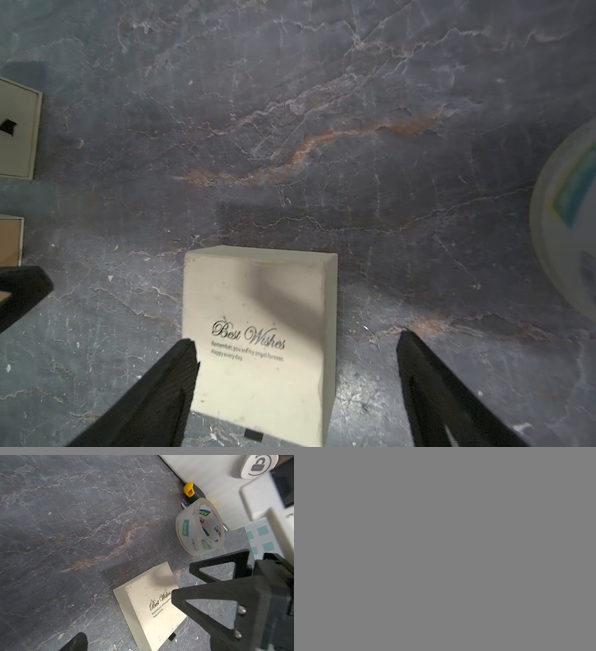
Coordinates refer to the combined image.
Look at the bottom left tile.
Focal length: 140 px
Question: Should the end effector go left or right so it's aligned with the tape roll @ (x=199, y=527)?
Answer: Should be right.

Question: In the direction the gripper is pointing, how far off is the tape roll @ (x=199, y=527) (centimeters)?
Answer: 19.2 centimeters or so.

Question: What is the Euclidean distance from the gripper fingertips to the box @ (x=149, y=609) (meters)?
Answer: Estimated at 0.071 meters.

